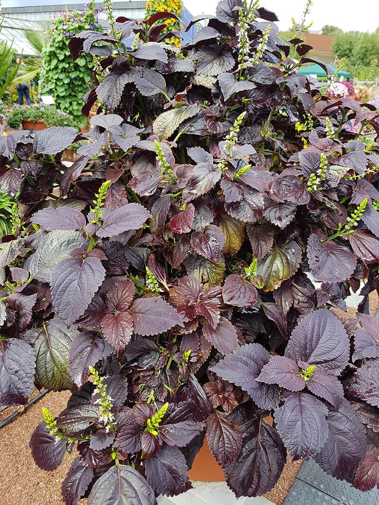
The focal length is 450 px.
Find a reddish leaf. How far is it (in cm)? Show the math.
Position in the image: (118, 329)
Endpoints: (117, 314), (119, 349)
Size in the image = √((119 − 117)² + (349 − 314)²) = 35 px
Real size ≈ 5.0 cm
Distance = focal length × real size ÷ size in the image = 450 × 5.0 ÷ 35 = 64.3 cm
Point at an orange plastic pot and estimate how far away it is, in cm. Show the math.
Position in the image: (210, 464)
Endpoints: (190, 480), (271, 416)
Size in the image = √((271 − 190)² + (480 − 416)²) = 103 px
Real size ≈ 21.3 cm
Distance = focal length × real size ÷ size in the image = 450 × 21.3 ÷ 103 = 93.1 cm
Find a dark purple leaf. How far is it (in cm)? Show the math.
Position in the image: (257, 460)
Endpoints: (245, 496), (267, 424)
Size in the image = √((267 − 245)² + (496 − 424)²) = 75 px
Real size ≈ 11.4 cm
Distance = focal length × real size ÷ size in the image = 450 × 11.4 ÷ 75 = 68.4 cm
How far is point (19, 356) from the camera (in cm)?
62.9
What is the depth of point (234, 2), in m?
0.807
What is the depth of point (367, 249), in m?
0.713
